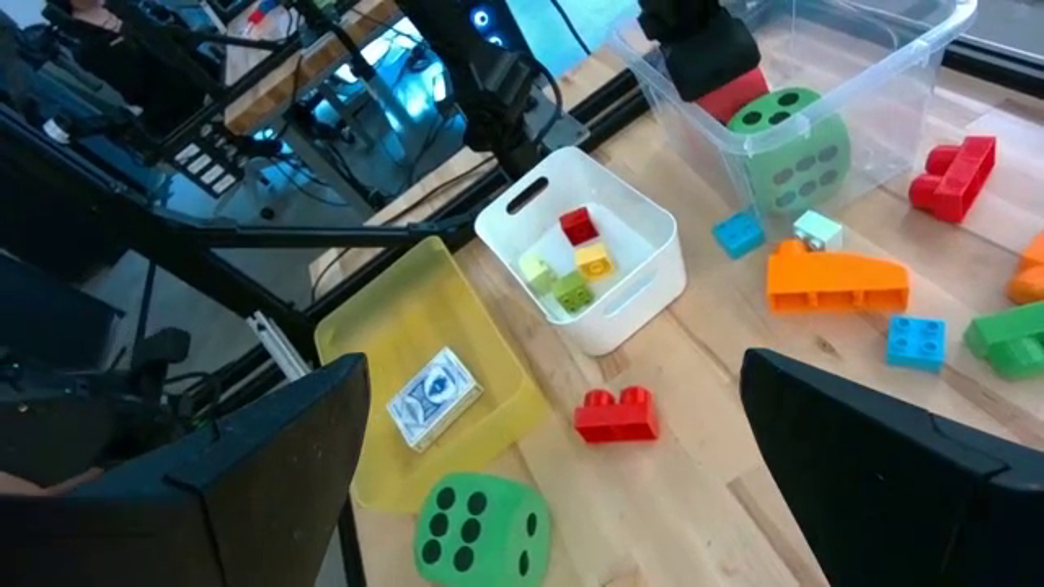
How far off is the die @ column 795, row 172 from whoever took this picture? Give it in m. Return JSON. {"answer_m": 0.420}
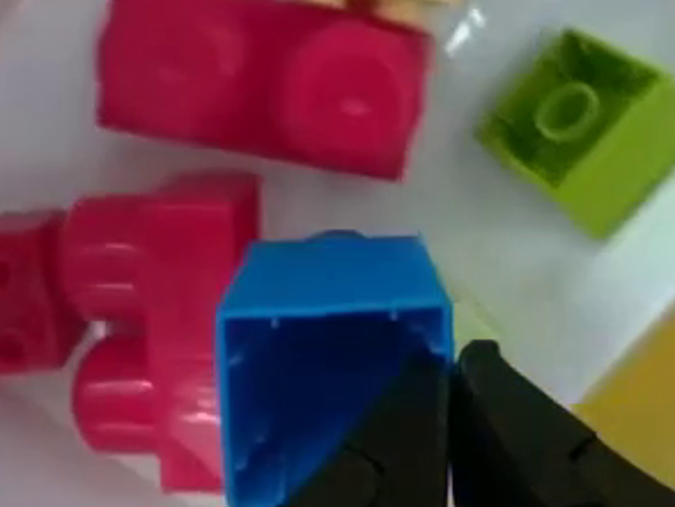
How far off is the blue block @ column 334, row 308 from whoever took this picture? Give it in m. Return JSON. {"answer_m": 0.105}
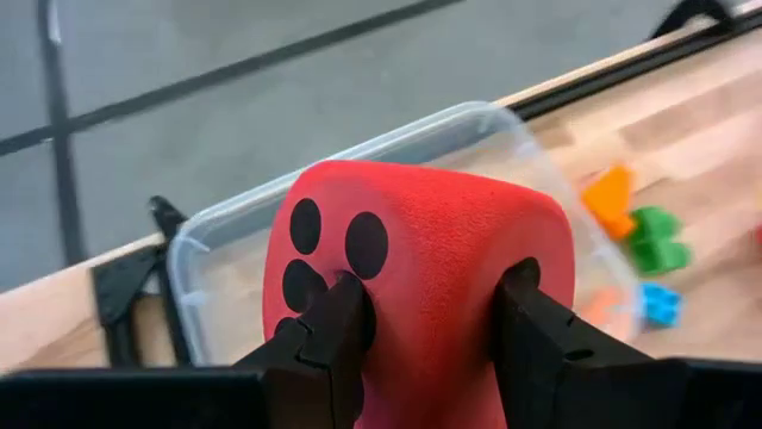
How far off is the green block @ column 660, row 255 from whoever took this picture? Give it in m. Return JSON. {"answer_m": 0.358}
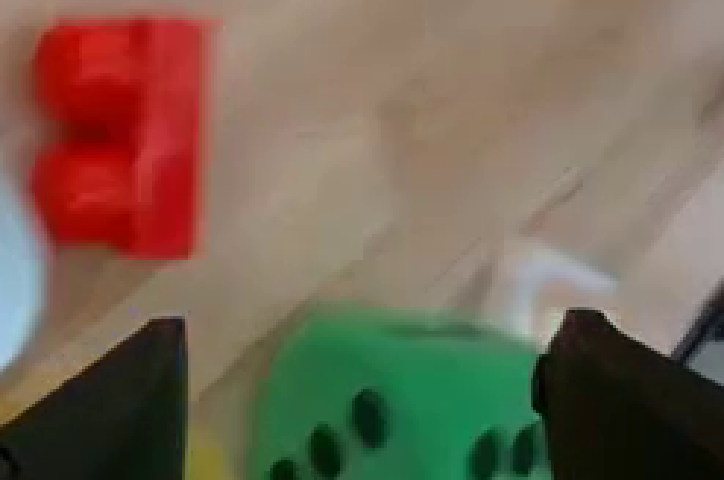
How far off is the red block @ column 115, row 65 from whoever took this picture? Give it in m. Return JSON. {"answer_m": 0.237}
